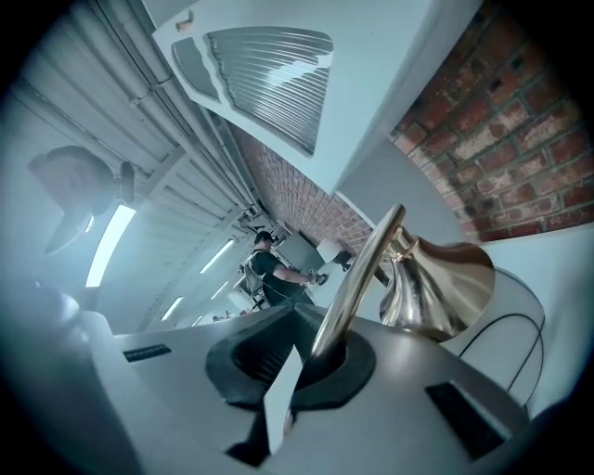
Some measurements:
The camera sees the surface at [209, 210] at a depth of 2.5 meters.
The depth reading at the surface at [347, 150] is 0.2 meters.
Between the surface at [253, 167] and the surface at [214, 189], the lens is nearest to the surface at [253, 167].
